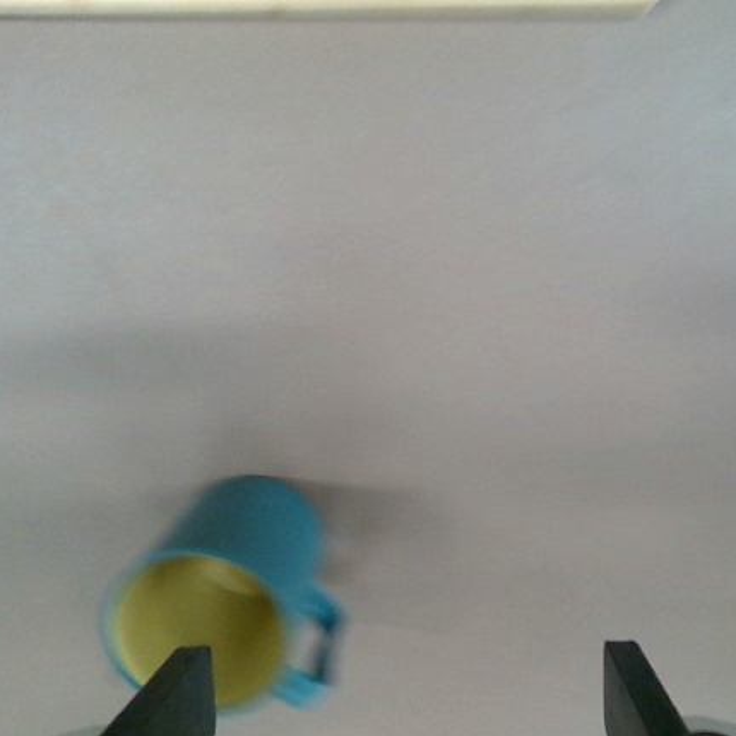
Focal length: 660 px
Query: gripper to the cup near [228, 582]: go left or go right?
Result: Left.
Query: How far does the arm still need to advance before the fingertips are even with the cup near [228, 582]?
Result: 16.8 centimetres.
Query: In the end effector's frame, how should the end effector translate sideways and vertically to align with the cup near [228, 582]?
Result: 10.2 centimetres to the left, 4.6 centimetres down.
